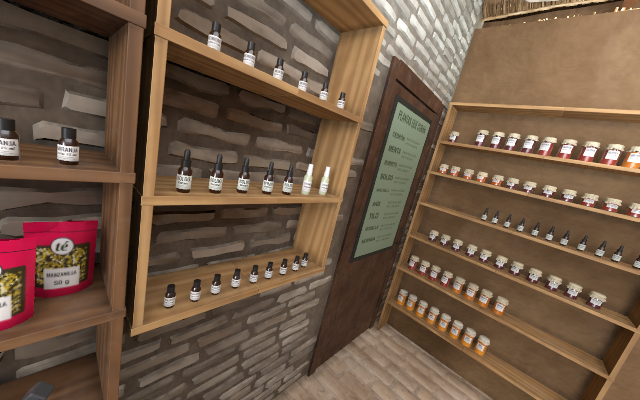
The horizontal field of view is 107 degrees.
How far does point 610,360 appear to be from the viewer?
1459mm

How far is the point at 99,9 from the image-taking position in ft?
1.238

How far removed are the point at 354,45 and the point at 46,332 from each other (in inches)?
47.03

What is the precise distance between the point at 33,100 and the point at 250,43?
1.538 ft

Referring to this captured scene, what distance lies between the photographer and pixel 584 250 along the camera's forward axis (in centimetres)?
159.5

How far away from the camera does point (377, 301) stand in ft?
7.687

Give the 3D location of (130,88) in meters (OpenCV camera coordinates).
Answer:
(-0.340, -0.200, 0.431)

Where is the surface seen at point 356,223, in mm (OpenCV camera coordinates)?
(240, 154, 1577)

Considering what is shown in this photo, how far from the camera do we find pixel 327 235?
1.054 metres

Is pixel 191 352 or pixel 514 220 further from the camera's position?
pixel 514 220

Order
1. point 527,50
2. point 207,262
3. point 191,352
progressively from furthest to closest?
point 527,50, point 191,352, point 207,262

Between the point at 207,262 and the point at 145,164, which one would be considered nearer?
the point at 145,164

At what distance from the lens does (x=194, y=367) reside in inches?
39.78

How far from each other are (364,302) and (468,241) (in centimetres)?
103.1

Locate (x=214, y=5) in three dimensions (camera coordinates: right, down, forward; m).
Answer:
(-0.296, -0.545, 0.674)

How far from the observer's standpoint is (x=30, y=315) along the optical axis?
1.521 ft

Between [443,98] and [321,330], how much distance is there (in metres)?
2.067

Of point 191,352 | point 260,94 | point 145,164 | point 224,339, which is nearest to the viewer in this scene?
point 145,164

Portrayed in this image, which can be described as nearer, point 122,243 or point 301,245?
point 122,243

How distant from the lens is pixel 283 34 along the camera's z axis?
0.846m

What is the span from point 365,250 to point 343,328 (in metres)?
0.695

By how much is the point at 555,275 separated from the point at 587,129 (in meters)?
1.013

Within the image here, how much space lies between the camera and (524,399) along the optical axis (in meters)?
1.807
